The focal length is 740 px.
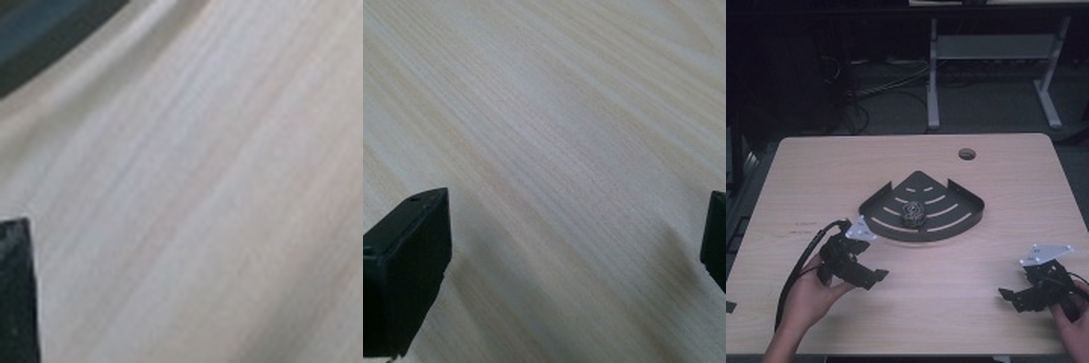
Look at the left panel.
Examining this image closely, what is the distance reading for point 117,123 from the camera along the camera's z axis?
0.185 m

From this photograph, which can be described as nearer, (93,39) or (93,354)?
(93,354)

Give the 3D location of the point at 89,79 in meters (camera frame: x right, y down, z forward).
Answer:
(-0.023, -0.025, 0.189)

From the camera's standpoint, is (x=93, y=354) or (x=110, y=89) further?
(x=110, y=89)

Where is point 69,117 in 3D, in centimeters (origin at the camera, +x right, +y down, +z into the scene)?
(-2.7, -1.6, 18.6)

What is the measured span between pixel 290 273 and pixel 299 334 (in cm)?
1.4

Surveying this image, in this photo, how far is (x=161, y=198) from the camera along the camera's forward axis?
17.7cm

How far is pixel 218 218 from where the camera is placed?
0.174m

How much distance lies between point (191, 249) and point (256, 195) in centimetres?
2.0

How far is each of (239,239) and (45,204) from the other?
47 mm

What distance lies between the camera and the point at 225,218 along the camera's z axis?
0.174 metres

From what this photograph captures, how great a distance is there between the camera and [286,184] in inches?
6.96

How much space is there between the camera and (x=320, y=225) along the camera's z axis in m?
0.172

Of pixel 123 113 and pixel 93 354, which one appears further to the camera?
pixel 123 113

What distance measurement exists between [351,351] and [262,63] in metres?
0.075

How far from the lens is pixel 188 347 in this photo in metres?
0.164

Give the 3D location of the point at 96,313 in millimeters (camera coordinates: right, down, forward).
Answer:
(-19, 30, 168)

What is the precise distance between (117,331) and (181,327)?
0.015 m

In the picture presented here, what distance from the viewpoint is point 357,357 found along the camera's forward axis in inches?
6.35

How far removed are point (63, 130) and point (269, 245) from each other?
0.192 ft

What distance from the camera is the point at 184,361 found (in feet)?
0.535
